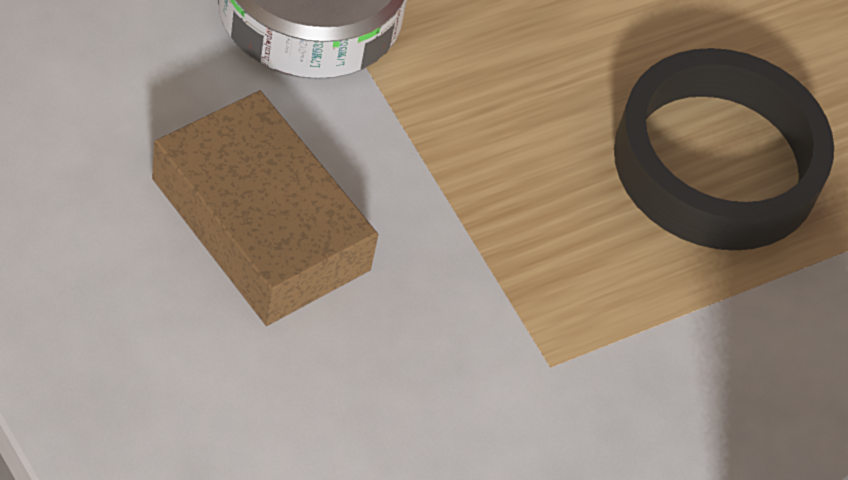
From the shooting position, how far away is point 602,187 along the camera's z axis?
956 mm

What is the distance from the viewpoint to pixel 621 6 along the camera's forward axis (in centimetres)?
101.8

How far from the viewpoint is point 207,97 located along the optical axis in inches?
37.58

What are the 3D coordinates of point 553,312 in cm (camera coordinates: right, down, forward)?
(5.5, 3.1, 91.5)

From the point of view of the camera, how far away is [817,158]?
37.47 inches

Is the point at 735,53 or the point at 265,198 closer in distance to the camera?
the point at 265,198

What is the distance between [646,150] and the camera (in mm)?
941

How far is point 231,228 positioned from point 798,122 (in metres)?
0.268

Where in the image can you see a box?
(263, 207)

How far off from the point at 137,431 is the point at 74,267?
0.268ft

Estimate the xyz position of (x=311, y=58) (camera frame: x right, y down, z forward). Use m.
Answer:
(-0.050, -0.080, 0.951)

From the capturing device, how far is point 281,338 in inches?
35.03

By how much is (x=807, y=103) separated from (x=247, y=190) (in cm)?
26.0

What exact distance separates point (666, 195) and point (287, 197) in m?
0.166

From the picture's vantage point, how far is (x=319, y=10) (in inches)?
37.21

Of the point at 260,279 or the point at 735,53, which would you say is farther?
the point at 735,53

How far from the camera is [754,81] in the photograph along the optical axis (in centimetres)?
97.9
